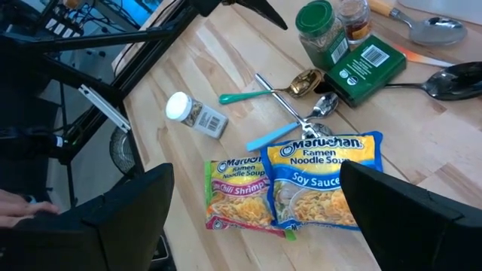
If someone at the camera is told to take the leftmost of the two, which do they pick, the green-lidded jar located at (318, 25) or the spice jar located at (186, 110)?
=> The spice jar.
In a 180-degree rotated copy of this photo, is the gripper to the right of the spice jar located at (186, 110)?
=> No.
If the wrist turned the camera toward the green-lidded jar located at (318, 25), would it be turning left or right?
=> Right.
